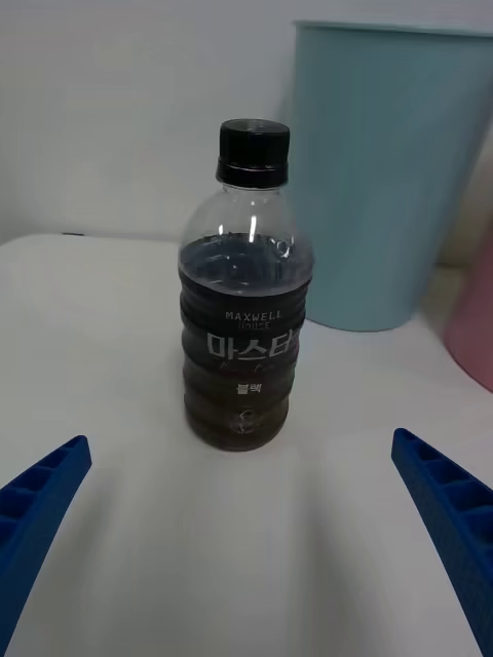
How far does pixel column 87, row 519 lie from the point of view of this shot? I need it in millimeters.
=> roughly 206 mm
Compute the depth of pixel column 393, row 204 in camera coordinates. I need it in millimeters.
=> roughly 293 mm
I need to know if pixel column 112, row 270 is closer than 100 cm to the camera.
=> yes
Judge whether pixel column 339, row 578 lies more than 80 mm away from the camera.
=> yes
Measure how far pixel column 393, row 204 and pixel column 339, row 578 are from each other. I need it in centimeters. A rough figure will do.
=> roughly 24 cm
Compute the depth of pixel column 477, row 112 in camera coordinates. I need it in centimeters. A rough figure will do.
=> roughly 26 cm
